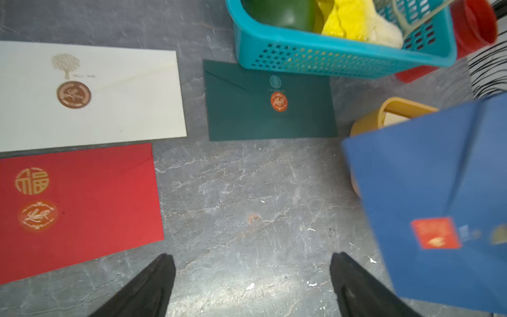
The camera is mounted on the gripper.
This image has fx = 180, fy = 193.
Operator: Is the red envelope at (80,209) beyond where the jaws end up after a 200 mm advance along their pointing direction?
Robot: no
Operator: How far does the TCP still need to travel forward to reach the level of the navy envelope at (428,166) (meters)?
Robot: 0.085 m
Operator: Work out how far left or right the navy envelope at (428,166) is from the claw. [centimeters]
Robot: 16.8 cm right
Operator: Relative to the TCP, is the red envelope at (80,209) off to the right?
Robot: no
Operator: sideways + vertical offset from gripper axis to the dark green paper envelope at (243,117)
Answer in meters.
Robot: 0.011 m left, 0.023 m up
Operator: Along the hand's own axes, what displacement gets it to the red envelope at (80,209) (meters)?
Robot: 0.182 m left, 0.041 m down, 0.083 m forward
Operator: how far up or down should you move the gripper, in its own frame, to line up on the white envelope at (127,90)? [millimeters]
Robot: 61 mm up
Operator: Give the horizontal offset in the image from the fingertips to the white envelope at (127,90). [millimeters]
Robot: 150 mm left
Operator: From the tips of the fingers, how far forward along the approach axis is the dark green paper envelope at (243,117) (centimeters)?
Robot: 19.5 cm
